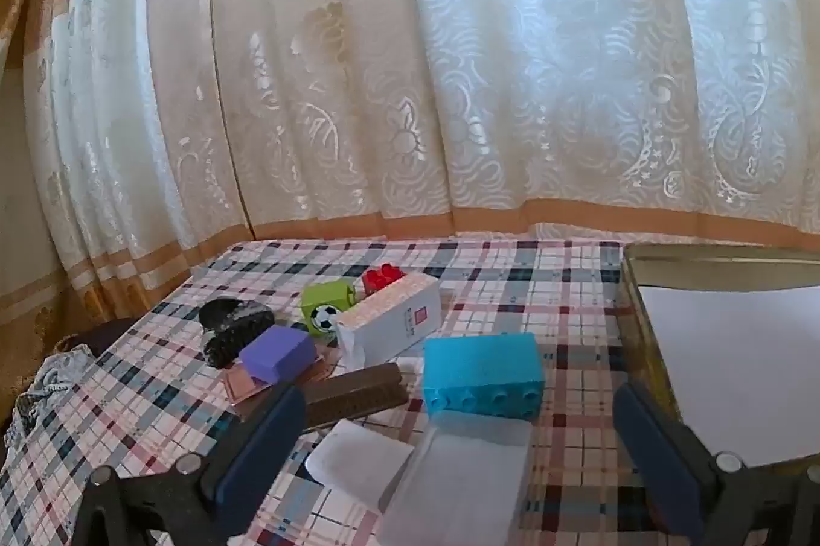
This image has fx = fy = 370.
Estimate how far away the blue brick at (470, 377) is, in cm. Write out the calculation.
True size ≈ 6.4 cm
Edges: (422, 377), (544, 377)
Size in the image = 544 − 422 = 122 px
Depth = focal length × true size / size in the image = 370 × 6.4 / 122 = 19.4 cm
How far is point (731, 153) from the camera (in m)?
0.297
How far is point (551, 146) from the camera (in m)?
0.367
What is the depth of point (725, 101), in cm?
27.2
